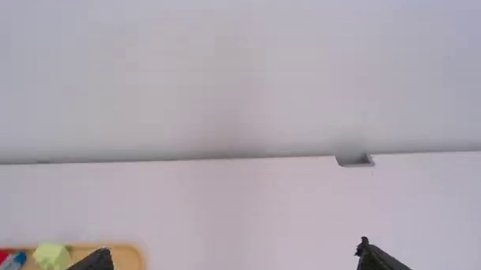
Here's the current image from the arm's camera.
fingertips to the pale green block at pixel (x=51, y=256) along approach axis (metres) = 0.212
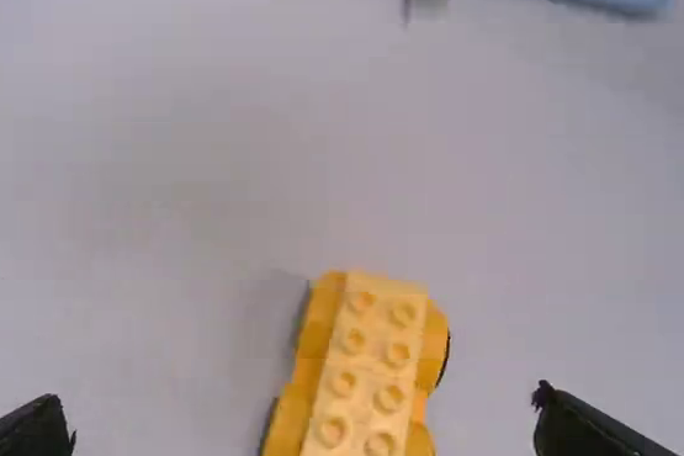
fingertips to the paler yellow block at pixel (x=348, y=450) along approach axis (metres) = 0.032
